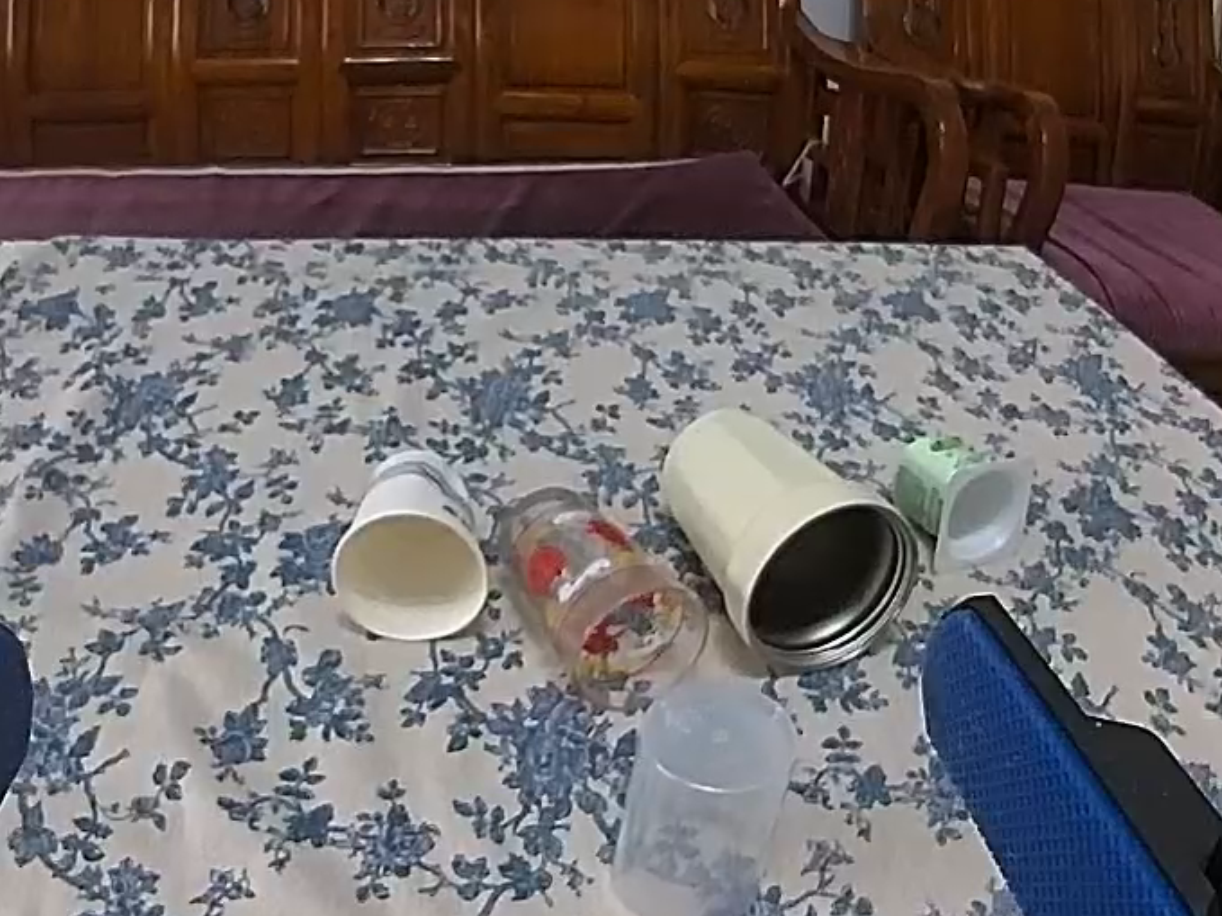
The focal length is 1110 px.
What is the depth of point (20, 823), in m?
0.379
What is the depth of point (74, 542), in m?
0.561
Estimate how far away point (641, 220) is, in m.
1.382
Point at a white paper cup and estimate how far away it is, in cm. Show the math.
Pixel: (409, 562)
Endpoints: (337, 545), (481, 545)
Size in the image = 481 - 337 = 144 px
Actual size ≈ 6.5 cm
Depth = focal length * actual size / size in the image = 1110 * 6.5 / 144 = 50.1 cm
